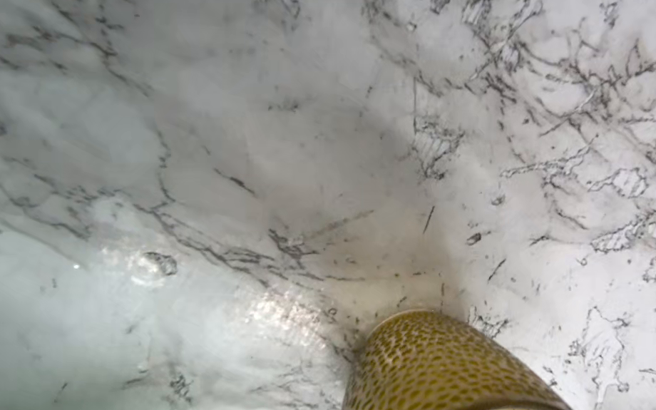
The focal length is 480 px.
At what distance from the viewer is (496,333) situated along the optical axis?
0.598 feet

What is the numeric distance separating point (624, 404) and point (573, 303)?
0.196 feet

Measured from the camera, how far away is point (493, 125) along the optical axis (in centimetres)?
16.6

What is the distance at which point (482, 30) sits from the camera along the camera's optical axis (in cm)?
15.9

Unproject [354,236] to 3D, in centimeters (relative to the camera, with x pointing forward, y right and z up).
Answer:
(17.1, 1.1, -1.1)

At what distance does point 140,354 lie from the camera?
17.5 centimetres

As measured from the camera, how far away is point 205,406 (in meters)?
0.180

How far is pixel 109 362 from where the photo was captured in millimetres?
174

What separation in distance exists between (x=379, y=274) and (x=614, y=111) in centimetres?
10.7

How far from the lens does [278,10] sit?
0.510 feet

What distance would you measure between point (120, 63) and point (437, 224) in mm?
111

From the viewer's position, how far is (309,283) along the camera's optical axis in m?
0.173

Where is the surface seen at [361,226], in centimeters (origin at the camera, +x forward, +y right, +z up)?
(17.0, 1.3, -0.8)

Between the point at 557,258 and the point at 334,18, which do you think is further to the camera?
the point at 557,258

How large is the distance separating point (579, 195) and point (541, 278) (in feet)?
0.113

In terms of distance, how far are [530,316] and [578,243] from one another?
0.112ft

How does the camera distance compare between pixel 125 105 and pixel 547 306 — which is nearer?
pixel 125 105

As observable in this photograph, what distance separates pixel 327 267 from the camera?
0.565 ft

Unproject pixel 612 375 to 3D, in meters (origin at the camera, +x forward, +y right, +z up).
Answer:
(0.191, 0.128, -0.072)

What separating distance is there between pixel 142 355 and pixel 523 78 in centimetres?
16.0
